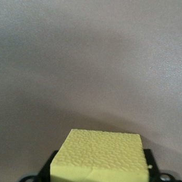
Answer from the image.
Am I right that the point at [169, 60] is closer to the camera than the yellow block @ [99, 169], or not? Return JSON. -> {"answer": false}
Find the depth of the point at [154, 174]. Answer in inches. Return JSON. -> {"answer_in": 4.6}
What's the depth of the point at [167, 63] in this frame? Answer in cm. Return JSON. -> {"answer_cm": 15.8}
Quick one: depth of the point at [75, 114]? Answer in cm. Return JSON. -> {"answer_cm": 17.5}
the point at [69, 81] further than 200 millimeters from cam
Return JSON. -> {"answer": false}
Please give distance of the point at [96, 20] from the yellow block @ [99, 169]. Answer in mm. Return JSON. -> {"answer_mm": 109}
